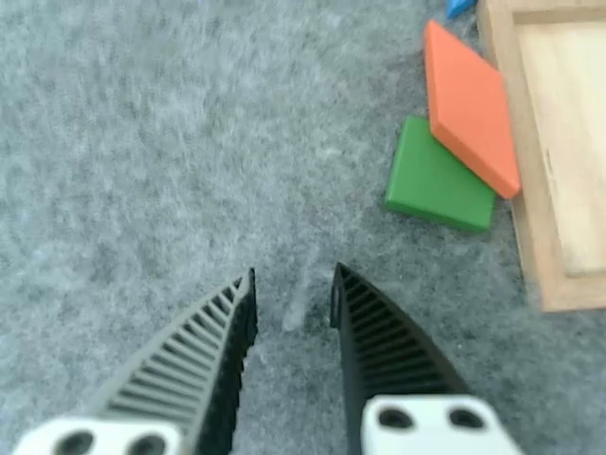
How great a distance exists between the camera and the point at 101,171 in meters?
0.159

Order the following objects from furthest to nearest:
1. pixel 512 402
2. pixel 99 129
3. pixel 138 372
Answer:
pixel 99 129, pixel 512 402, pixel 138 372

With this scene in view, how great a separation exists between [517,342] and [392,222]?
2.28 inches

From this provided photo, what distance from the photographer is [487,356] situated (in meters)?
0.145

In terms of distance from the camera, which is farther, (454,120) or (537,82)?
(537,82)

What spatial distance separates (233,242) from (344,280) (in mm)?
48

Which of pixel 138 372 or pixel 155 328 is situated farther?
pixel 155 328

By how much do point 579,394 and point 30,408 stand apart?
0.597ft

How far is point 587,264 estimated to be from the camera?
0.150 m

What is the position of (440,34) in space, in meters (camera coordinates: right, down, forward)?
(0.052, -0.072, 0.159)

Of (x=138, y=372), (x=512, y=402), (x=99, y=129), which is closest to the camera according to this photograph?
(x=138, y=372)

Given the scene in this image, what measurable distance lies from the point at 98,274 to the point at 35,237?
27mm

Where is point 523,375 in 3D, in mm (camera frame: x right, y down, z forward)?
(74, 49, 143)

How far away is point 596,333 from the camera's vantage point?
0.478 feet

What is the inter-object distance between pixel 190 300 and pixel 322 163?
0.223 ft

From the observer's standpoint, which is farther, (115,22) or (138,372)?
(115,22)

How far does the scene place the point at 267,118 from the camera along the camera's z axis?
0.163 metres

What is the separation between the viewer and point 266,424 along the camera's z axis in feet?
0.460

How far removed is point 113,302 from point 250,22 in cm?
11.8

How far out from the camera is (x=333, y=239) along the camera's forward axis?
153 mm

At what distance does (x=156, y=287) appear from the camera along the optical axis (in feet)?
0.490

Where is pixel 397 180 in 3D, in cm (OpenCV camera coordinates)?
(3.3, -1.6, 14.7)

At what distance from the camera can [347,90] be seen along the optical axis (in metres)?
0.164
